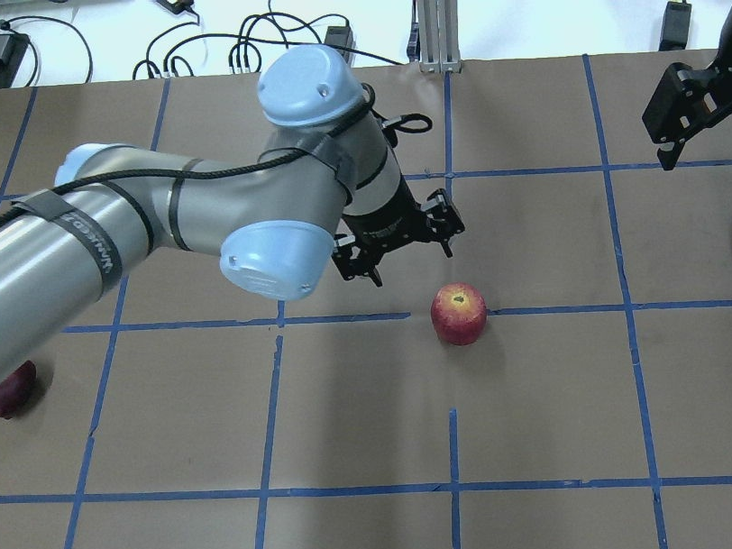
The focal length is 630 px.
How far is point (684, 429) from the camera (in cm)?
80.0
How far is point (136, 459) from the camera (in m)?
0.828
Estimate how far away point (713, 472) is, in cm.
77.3
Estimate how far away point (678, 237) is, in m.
0.912
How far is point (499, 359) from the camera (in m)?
0.853
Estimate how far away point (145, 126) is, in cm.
105.4
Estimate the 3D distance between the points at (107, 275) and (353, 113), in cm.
22.0
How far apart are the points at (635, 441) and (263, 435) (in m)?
0.481
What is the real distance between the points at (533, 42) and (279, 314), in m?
0.725
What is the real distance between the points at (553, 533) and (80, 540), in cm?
58.5
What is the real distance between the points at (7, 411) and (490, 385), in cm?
63.9
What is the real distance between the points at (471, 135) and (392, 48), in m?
0.338
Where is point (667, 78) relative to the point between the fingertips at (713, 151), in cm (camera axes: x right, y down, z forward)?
-7.2, -3.2, -8.5
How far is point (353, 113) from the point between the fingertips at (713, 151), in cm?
31.7
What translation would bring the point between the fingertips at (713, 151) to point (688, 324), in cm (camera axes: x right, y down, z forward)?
9.7, 15.4, 30.0
